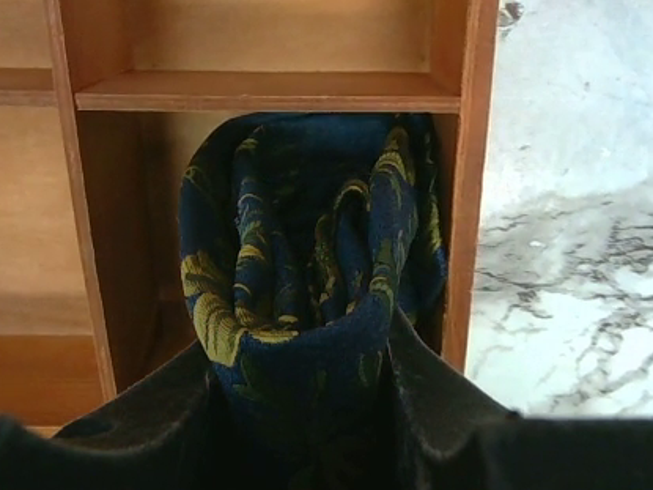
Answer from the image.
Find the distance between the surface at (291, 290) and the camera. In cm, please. ~11.1 cm
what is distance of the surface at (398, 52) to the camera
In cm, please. ~16.6 cm
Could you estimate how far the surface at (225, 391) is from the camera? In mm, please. ~91 mm
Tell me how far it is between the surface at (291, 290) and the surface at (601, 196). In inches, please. ~4.7 in
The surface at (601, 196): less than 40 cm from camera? yes
